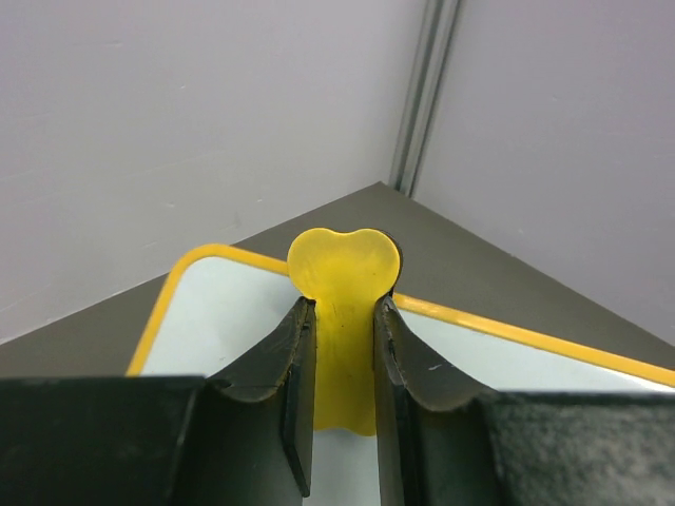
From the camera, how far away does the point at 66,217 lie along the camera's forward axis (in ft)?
0.937

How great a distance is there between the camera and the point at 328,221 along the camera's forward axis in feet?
1.514

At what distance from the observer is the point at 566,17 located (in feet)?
1.213

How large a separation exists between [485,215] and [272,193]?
263 mm

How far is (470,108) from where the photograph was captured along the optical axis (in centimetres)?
46.7

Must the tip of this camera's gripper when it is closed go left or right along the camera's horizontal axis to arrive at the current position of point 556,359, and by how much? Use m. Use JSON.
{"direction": "right", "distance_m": 0.078}

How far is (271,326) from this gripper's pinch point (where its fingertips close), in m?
0.034

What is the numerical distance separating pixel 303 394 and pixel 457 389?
38mm

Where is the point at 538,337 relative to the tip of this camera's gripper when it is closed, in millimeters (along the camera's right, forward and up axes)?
(73, 5, -13)

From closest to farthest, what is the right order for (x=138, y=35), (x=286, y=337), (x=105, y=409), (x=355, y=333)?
(x=105, y=409) → (x=286, y=337) → (x=355, y=333) → (x=138, y=35)

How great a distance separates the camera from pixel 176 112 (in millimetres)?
303

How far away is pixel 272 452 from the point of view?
0.061 metres

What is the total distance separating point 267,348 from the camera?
3.87 inches

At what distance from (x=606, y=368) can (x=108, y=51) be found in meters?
0.311

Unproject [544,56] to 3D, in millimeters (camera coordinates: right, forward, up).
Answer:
(195, 395, 191)

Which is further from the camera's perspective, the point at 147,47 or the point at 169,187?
the point at 169,187

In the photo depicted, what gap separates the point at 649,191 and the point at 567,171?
7.3 cm

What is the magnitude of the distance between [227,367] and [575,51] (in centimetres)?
42.9

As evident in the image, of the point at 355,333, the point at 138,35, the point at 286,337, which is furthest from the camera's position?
the point at 138,35

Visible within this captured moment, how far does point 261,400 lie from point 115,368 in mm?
284

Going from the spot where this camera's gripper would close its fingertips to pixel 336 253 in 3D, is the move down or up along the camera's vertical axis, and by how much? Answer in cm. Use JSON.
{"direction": "up", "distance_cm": 1.9}

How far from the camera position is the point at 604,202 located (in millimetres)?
407

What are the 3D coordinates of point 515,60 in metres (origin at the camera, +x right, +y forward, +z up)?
(0.175, 0.414, 0.196)

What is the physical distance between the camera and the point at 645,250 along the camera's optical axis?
1.305 ft

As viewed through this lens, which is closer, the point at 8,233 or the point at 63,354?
the point at 8,233

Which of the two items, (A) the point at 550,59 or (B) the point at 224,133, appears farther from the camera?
(A) the point at 550,59

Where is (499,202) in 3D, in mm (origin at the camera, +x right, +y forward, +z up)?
(186, 487, 60)
